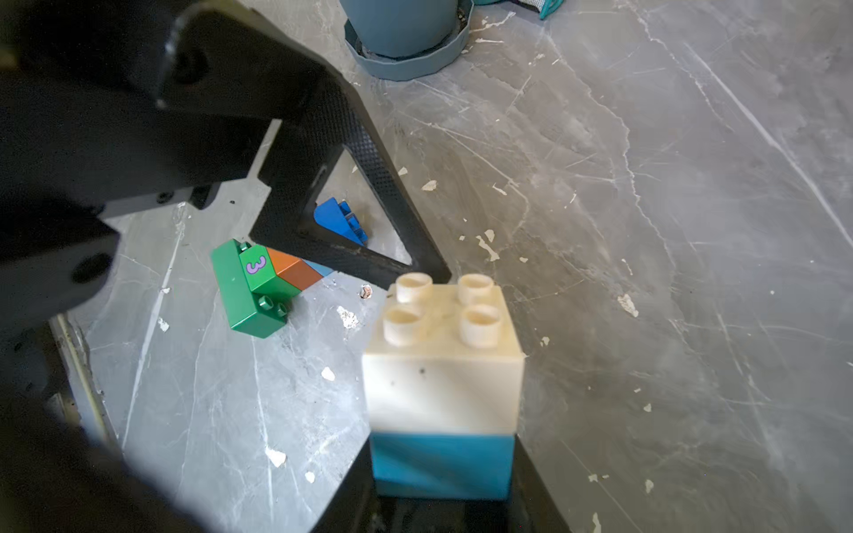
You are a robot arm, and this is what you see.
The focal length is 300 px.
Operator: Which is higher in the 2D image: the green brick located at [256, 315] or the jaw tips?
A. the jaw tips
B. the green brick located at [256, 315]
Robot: B. the green brick located at [256, 315]
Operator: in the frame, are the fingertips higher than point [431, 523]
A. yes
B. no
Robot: A. yes
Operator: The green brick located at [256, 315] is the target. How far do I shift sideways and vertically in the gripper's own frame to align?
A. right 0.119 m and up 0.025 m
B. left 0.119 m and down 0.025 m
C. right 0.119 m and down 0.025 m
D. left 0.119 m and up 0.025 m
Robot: B. left 0.119 m and down 0.025 m
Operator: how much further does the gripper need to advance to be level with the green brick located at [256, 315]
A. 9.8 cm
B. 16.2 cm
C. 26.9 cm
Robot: A. 9.8 cm
